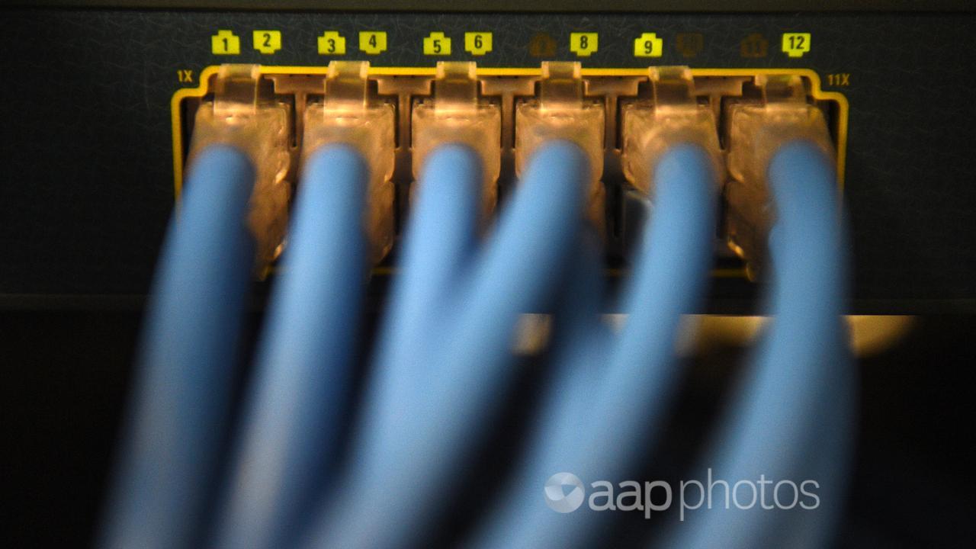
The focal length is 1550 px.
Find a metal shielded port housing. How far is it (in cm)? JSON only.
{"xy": [533, 120], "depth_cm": 18.8}
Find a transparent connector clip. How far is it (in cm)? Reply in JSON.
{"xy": [258, 141], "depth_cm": 18.3}
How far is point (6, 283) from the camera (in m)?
0.20
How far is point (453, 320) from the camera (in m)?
0.16
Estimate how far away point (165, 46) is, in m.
0.19
